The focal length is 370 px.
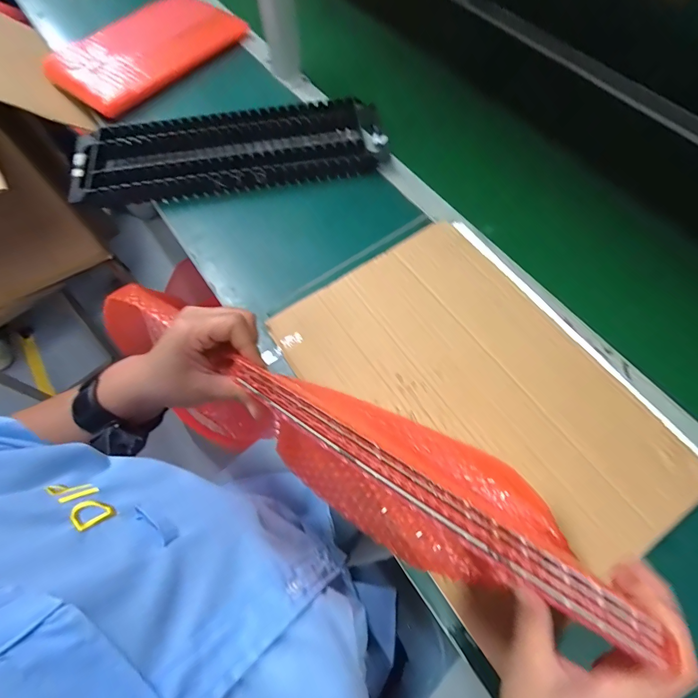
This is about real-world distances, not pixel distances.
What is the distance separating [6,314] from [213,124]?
25.75 inches

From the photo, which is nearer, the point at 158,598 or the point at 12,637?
the point at 12,637

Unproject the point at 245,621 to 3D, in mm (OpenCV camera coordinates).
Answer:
(-61, 160, 221)

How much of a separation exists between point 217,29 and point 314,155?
38.7 cm

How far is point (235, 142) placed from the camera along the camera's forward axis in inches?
23.38

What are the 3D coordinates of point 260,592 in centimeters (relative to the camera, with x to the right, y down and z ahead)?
(-5.7, 15.6, 23.9)

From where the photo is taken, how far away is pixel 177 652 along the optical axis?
7.56 inches

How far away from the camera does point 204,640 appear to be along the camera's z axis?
202 mm

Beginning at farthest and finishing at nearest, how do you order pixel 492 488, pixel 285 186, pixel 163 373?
1. pixel 285 186
2. pixel 492 488
3. pixel 163 373

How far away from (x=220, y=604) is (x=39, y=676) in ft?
0.29

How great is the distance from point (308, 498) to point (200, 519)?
0.36 metres

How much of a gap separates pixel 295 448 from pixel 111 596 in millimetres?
206

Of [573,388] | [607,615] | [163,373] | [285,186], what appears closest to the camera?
[607,615]

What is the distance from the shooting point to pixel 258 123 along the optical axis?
58.2cm

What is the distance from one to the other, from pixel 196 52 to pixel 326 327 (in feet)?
2.02

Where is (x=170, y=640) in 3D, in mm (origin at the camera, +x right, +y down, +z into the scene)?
(-93, 151, 194)

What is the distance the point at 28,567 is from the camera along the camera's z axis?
0.18 m

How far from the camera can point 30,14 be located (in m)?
0.91

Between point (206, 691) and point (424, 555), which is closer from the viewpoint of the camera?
point (206, 691)

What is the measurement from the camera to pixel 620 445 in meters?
0.41

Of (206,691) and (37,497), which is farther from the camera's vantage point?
(37,497)

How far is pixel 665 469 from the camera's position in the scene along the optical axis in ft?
1.25

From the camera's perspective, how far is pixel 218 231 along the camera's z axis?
59.2 centimetres
